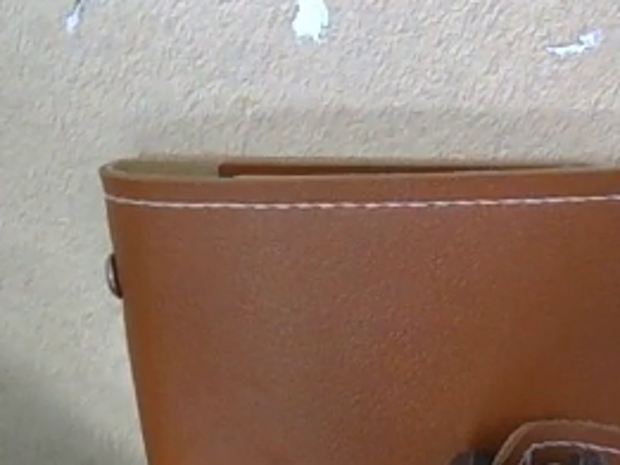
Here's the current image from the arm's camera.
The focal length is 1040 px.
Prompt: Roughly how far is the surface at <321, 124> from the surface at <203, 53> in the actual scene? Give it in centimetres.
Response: Taking depth into account, the surface at <321, 124> and the surface at <203, 53> are 1.9 cm apart.

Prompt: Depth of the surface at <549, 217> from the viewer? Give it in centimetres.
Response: The surface at <549, 217> sits 14.3 cm from the camera.

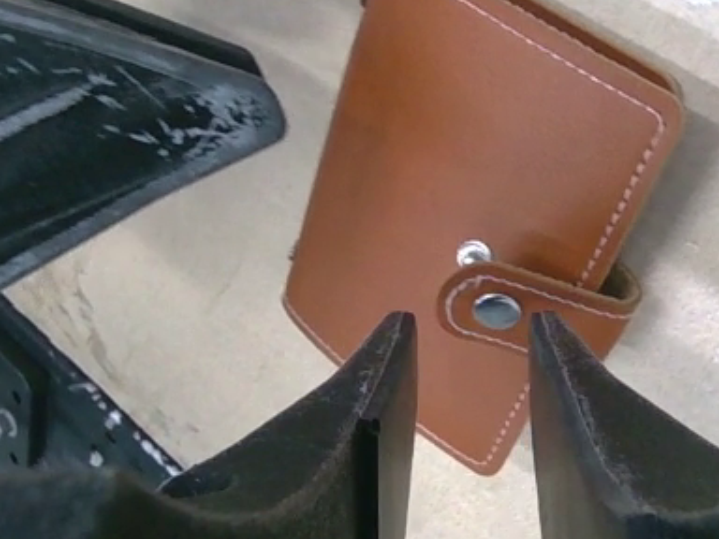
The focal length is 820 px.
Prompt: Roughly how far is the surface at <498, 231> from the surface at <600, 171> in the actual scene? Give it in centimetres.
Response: Taking depth into account, the surface at <498, 231> and the surface at <600, 171> are 2.7 cm apart.

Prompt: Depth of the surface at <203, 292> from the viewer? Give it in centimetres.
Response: The surface at <203, 292> sits 27.9 cm from the camera.

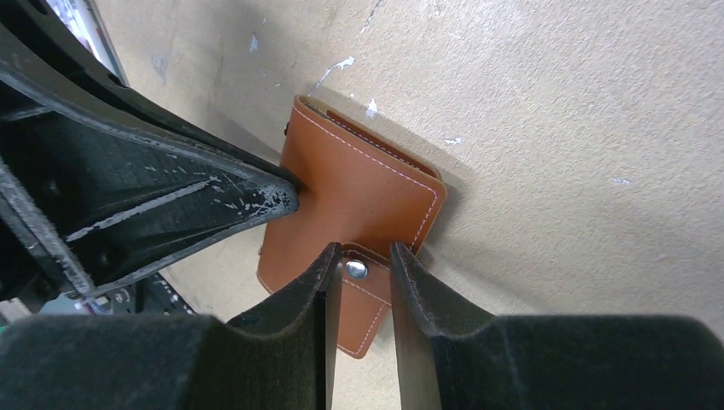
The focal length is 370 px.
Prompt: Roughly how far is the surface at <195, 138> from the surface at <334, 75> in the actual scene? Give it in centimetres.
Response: Taking depth into account, the surface at <195, 138> and the surface at <334, 75> are 6.1 cm apart.

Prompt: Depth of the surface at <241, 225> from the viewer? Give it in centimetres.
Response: The surface at <241, 225> sits 14.8 cm from the camera.

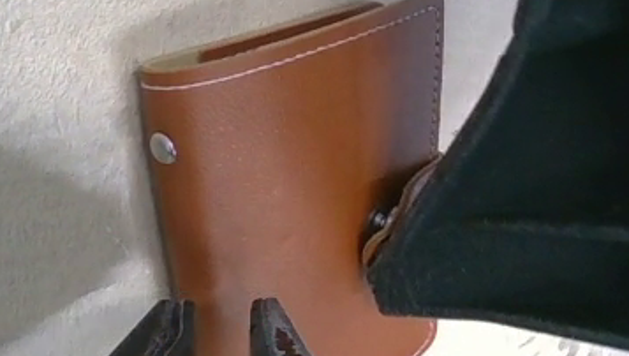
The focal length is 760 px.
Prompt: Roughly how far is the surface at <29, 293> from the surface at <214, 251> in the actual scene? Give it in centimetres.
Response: Taking depth into account, the surface at <29, 293> and the surface at <214, 251> are 3.8 cm apart.

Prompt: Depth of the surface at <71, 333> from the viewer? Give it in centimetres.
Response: The surface at <71, 333> sits 15.3 cm from the camera.

